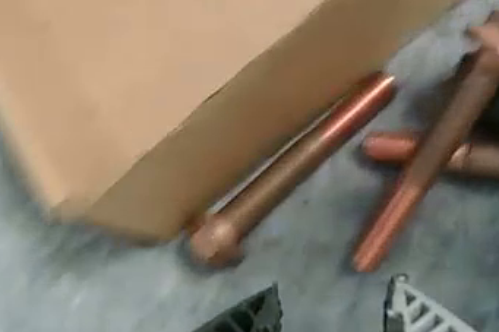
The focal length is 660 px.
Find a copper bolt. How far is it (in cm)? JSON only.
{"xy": [217, 237], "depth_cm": 18.7}
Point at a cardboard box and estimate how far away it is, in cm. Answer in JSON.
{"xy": [154, 12], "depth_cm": 22.8}
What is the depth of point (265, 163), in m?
0.202
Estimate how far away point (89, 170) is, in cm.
18.2
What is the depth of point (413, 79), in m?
0.196
